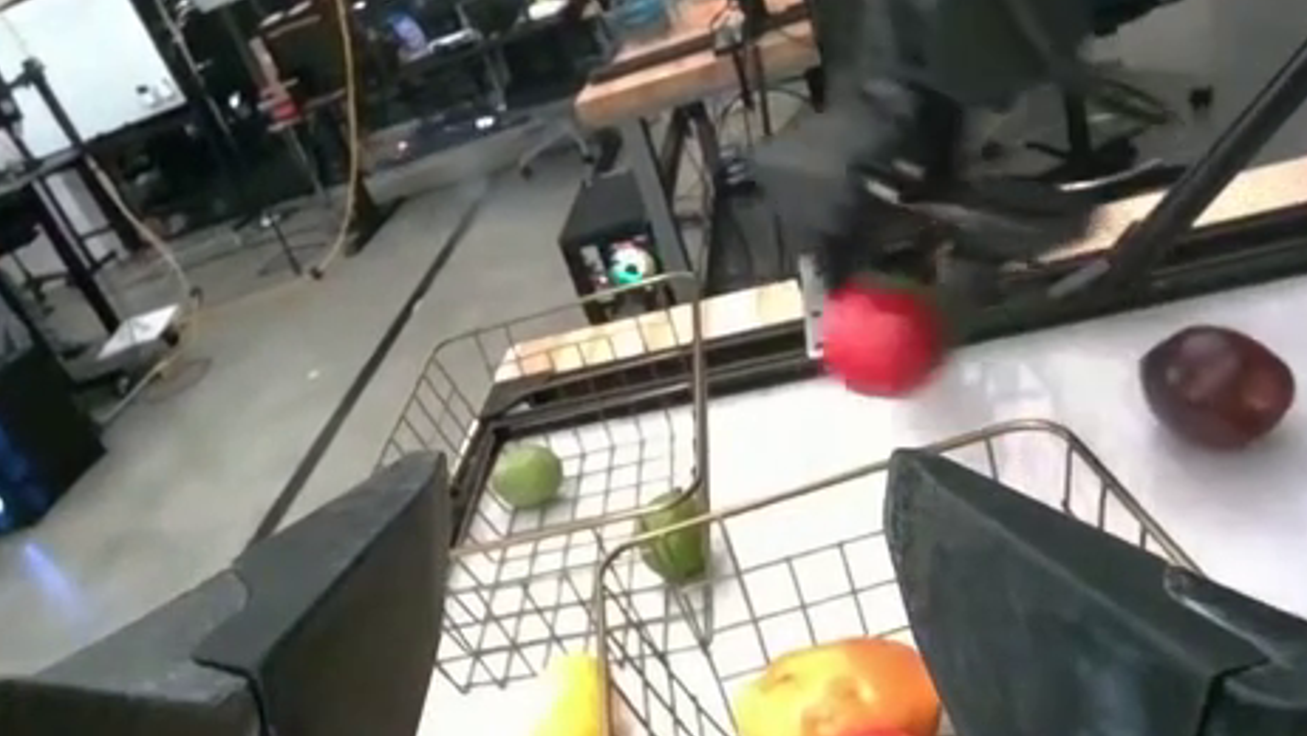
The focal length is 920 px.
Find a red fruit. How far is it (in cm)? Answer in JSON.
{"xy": [1217, 386], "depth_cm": 49.0}
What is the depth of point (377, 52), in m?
4.347
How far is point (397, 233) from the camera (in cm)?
454.5
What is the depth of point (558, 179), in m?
4.377
